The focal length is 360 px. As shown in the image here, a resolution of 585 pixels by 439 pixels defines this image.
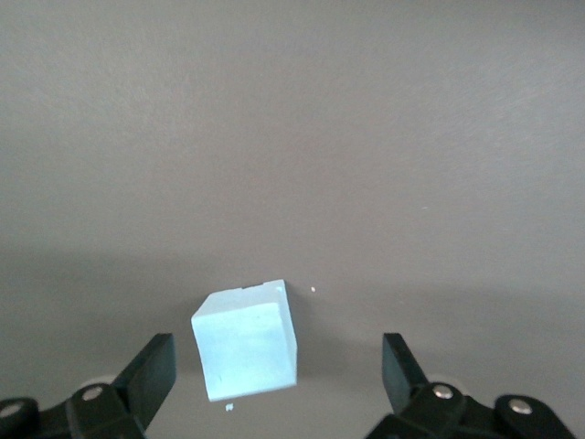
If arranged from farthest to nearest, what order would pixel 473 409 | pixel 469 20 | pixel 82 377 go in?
pixel 82 377 > pixel 469 20 > pixel 473 409

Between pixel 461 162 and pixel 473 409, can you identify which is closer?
pixel 473 409

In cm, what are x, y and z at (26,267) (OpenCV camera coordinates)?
(-22.8, 3.9, 29.7)

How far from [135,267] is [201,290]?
0.059 meters

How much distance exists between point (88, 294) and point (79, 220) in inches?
2.50

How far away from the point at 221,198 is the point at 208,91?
87mm

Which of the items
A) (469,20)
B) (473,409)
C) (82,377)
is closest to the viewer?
(473,409)

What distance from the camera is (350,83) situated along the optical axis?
28.4 centimetres

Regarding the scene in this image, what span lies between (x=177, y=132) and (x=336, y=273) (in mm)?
176

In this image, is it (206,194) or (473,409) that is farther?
(206,194)

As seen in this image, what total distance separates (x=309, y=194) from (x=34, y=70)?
24.3 cm

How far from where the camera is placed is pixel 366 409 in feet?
1.019

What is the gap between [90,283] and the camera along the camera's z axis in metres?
0.298

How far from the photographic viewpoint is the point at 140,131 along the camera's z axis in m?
0.287

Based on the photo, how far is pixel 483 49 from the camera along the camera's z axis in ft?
0.925

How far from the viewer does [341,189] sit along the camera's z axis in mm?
292

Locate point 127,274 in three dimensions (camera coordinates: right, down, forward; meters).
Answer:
(-0.142, 0.046, 0.298)

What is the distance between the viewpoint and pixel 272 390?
0.309 m

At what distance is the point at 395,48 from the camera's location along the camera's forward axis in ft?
0.924

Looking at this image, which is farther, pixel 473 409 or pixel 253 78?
pixel 253 78

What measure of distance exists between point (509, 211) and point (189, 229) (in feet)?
0.879

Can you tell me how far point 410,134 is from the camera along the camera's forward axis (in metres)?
0.288

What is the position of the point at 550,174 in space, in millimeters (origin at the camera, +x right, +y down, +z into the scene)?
(213, -39, 291)
